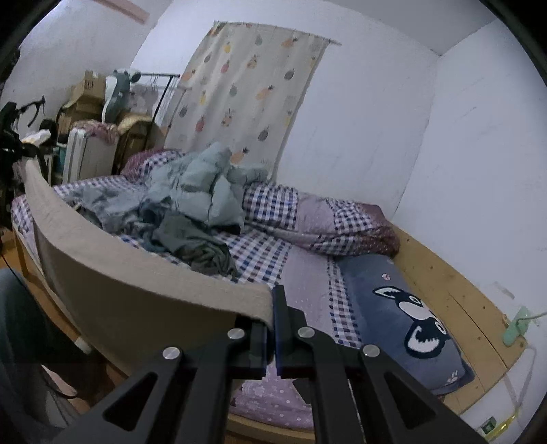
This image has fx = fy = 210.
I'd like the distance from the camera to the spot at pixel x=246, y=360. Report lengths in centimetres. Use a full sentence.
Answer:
The estimated depth of the spot at pixel x=246, y=360 from the camera is 6.9 cm.
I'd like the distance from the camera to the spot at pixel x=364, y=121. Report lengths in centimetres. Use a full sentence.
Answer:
The estimated depth of the spot at pixel x=364, y=121 from the camera is 135.7 cm.
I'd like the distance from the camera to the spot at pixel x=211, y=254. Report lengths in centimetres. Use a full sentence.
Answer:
The estimated depth of the spot at pixel x=211, y=254 from the camera is 74.0 cm.
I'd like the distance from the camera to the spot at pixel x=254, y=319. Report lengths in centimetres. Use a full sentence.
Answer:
The estimated depth of the spot at pixel x=254, y=319 from the camera is 9.0 cm.
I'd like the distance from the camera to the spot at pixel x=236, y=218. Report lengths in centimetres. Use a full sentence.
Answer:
The estimated depth of the spot at pixel x=236, y=218 from the camera is 102.4 cm.
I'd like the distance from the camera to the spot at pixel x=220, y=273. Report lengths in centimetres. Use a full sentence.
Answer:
The estimated depth of the spot at pixel x=220, y=273 from the camera is 73.3 cm.
